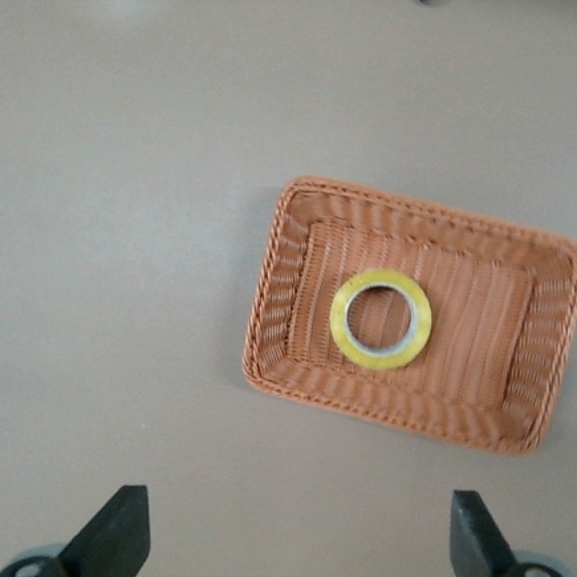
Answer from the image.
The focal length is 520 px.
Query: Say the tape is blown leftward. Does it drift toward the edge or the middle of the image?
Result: The middle.
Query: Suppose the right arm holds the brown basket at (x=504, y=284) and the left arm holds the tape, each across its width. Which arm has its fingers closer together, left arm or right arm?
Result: Left arm.
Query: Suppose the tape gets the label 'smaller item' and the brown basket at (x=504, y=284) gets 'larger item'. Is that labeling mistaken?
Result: No.
